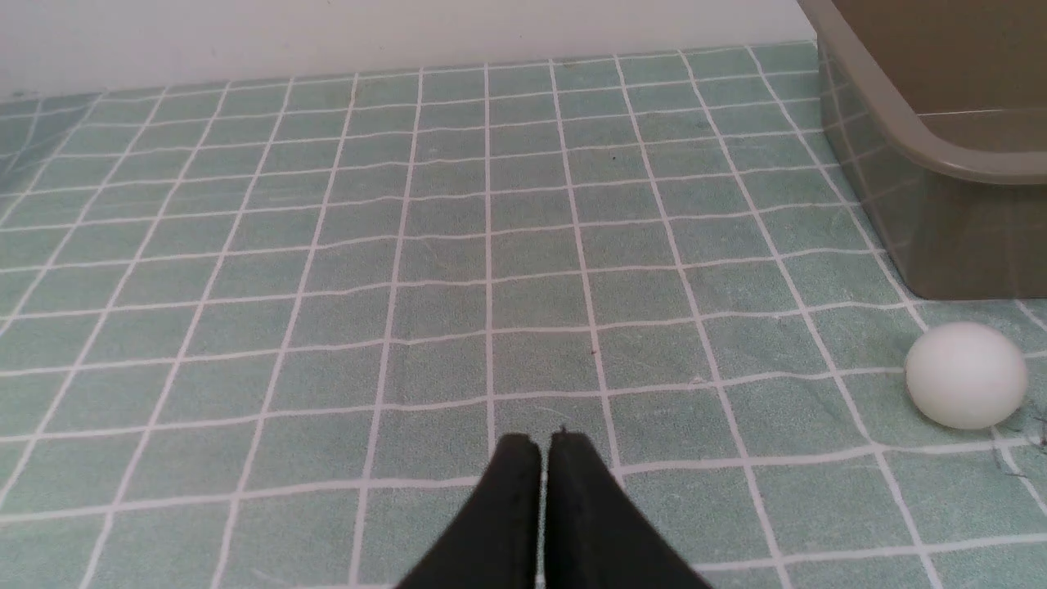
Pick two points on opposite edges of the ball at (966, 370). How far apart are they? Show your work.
True size ≈ 4.0 cm
Edges: (966, 321), (966, 429)
Size in pixels = 429 - 321 = 108 px
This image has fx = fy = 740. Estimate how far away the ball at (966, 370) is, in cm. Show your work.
Depth = focal length · true size / size in pixels = 740 · 4.0 / 108 = 27.4 cm
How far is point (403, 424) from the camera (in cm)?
30.0
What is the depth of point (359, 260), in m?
0.384
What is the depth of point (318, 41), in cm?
54.2
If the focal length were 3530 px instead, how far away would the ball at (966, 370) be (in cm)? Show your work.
Depth = focal length · true size / size in pixels = 3530 · 4.0 / 108 = 130.7 cm
